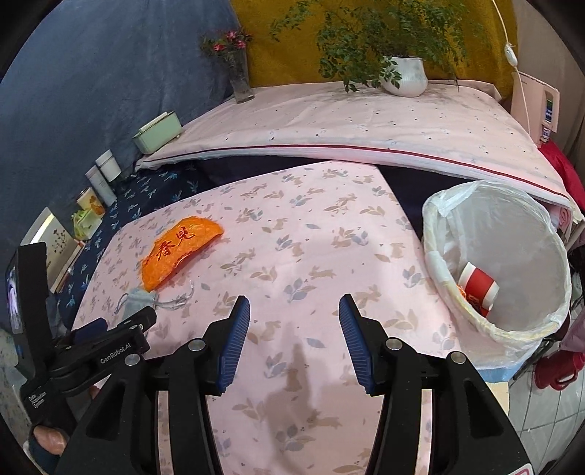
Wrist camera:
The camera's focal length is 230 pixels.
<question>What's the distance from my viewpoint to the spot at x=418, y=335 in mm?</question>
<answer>175 mm</answer>
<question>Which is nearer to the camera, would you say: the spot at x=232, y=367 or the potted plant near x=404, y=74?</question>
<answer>the spot at x=232, y=367</answer>
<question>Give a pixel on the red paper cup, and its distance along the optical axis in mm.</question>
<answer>x=477, y=287, 311 mm</answer>
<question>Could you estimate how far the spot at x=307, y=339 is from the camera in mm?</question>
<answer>205 mm</answer>
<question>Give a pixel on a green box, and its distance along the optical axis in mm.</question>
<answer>x=157, y=132, 692 mm</answer>
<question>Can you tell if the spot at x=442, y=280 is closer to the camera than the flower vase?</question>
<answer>yep</answer>
